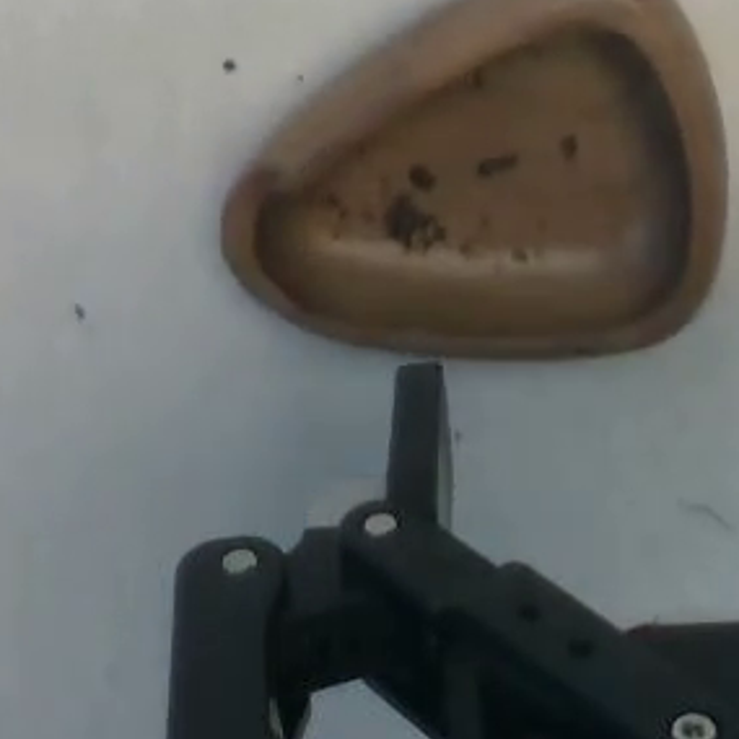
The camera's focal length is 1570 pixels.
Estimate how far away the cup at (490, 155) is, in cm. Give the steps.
Actual size ≈ 8.9 cm
Opposite edges: (255, 155), (724, 155)
Size in the image = 724 - 255 = 469 px
Distance from the camera = focal length × actual size / size in the image = 1570 × 8.9 / 469 = 29.8 cm
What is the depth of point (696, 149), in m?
0.300
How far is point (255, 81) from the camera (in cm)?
29.8
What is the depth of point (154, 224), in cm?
31.4
